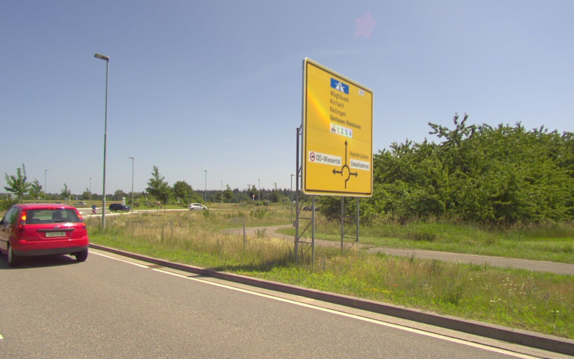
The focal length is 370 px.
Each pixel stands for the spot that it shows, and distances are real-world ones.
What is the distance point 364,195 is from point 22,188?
194 feet

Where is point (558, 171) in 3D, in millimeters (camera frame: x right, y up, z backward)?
(16709, 468, -23356)

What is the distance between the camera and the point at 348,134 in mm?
9625

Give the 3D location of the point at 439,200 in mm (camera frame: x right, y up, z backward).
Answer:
(8042, -1113, -19627)

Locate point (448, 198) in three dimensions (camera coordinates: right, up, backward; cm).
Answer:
(845, -99, -1953)

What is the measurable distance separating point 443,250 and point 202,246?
8.78m

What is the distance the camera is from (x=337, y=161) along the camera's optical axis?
932 centimetres

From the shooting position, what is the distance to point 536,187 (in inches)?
858

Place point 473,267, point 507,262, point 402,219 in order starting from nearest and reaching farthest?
point 473,267 → point 507,262 → point 402,219

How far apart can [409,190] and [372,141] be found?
12.6 m

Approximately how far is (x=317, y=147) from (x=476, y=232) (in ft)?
36.6

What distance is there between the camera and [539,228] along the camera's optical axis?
74.6 feet

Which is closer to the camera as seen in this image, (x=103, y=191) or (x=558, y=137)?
(x=103, y=191)

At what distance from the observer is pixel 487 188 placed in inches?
755

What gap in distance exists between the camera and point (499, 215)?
20.3 metres

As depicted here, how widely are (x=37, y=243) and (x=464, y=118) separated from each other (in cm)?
2420

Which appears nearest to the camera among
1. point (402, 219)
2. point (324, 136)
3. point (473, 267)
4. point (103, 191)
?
point (324, 136)

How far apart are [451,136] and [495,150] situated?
18.2 feet

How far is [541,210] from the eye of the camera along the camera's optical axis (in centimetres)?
2214

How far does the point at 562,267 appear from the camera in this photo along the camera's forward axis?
1070 cm

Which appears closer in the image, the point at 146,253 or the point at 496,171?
the point at 146,253

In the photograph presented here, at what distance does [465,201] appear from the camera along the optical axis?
19401 mm
